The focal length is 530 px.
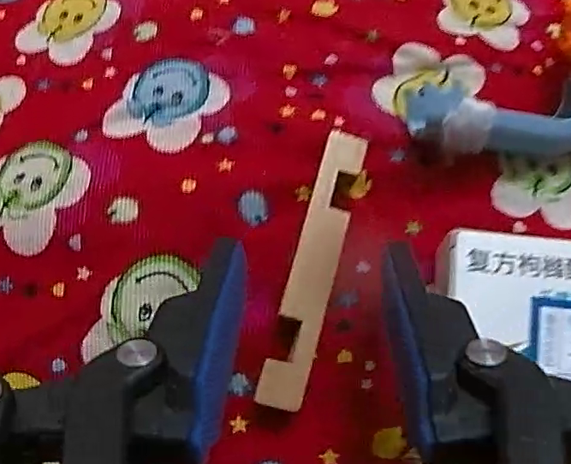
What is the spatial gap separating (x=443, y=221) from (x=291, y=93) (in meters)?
0.063

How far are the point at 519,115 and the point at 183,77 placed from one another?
0.109m

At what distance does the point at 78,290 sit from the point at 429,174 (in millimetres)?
107

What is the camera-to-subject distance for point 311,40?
17.5 centimetres

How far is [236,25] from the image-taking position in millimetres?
177

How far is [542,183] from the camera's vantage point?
0.504 feet

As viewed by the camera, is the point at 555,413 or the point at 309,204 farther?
the point at 309,204

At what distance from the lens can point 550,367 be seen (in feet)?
0.370

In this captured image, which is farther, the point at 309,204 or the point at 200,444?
the point at 309,204

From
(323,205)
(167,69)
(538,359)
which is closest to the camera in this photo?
(538,359)

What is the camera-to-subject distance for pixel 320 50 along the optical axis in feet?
0.566

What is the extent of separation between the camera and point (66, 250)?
14.2 centimetres

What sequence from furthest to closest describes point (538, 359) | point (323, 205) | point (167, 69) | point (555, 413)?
point (167, 69)
point (323, 205)
point (538, 359)
point (555, 413)

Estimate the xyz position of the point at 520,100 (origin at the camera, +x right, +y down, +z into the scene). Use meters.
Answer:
(0.082, -0.043, 0.166)

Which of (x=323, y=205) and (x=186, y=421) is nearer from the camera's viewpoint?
(x=186, y=421)

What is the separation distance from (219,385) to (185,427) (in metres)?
0.015

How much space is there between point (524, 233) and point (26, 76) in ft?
0.572

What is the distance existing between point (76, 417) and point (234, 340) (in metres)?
0.041

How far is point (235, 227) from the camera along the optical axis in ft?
0.480

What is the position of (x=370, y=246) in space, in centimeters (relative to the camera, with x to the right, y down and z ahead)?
(2.3, 0.4, 14.6)

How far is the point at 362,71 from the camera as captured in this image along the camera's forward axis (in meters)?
0.169

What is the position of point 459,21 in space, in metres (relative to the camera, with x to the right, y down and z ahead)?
(0.066, -0.078, 0.179)

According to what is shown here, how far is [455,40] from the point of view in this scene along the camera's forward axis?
17.6 centimetres
